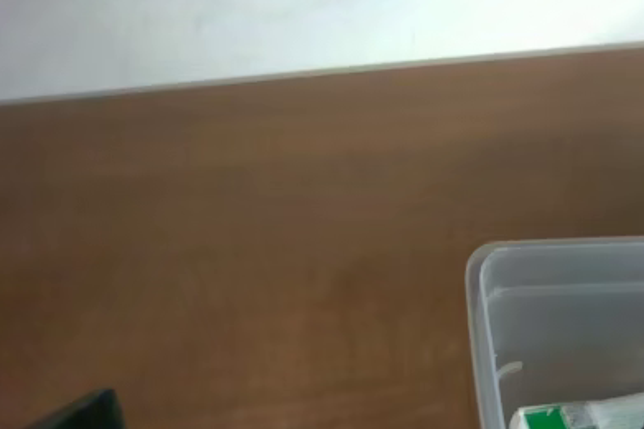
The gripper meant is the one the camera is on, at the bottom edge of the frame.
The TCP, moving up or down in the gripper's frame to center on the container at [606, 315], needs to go 0.11 metres down.
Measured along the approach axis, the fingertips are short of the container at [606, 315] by 0.18 metres.
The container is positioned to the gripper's right.
